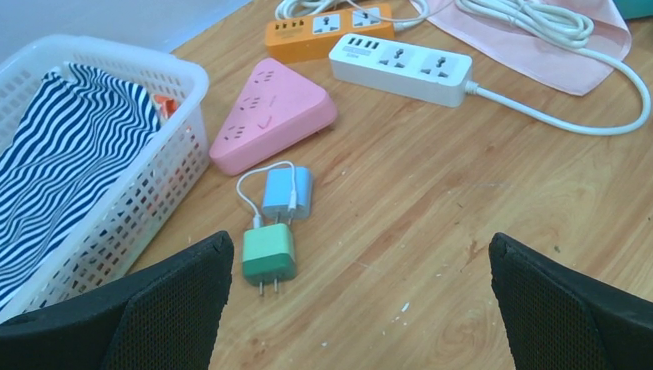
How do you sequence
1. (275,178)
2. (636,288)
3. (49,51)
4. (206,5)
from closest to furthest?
(636,288) < (275,178) < (49,51) < (206,5)

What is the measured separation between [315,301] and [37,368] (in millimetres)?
307

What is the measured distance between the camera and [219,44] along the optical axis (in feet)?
2.005

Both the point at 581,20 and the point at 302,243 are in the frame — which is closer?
the point at 302,243

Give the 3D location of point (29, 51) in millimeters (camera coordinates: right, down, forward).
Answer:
(-321, -145, 492)

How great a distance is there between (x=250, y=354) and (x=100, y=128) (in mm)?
290

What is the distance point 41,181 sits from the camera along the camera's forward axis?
18.12 inches

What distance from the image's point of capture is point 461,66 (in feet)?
1.437

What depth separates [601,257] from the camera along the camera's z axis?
0.325 metres

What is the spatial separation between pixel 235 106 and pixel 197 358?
1.273 ft

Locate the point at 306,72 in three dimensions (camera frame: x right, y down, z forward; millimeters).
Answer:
(-24, -139, 536)

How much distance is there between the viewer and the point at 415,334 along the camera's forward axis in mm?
327

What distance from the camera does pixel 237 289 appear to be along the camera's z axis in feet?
1.267

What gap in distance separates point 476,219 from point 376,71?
198 millimetres

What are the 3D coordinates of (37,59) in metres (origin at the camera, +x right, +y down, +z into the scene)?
(-0.318, -0.139, 0.499)

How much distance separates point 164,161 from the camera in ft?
1.285

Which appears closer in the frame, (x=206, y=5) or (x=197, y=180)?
(x=197, y=180)

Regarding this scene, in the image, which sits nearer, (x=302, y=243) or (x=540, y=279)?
(x=540, y=279)

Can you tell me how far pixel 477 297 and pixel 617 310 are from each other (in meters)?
0.269

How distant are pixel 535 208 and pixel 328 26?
32.4 cm

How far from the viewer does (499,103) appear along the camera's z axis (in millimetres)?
434

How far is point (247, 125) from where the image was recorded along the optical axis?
0.453m

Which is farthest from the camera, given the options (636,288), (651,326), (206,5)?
(206,5)
